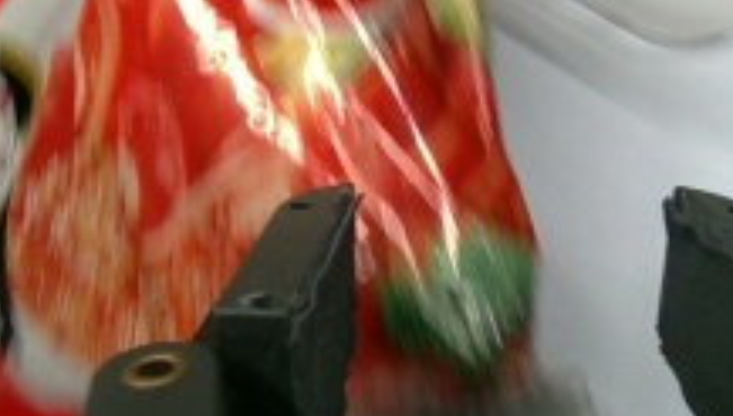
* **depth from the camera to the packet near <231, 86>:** 5.9 in
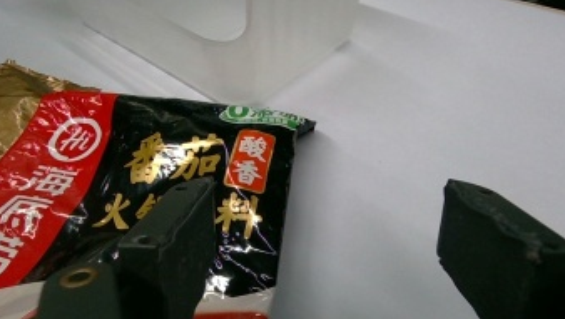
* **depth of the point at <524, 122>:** 8.7 in
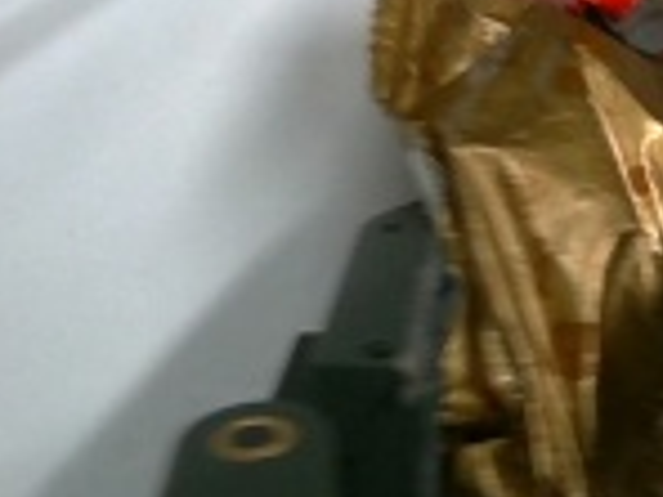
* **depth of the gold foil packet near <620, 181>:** 3.7 in
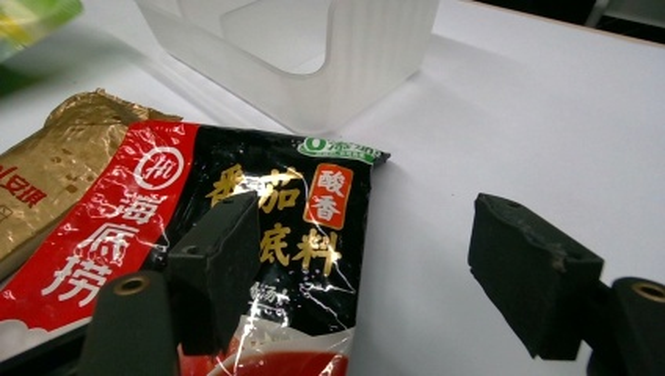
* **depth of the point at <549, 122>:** 9.0 in
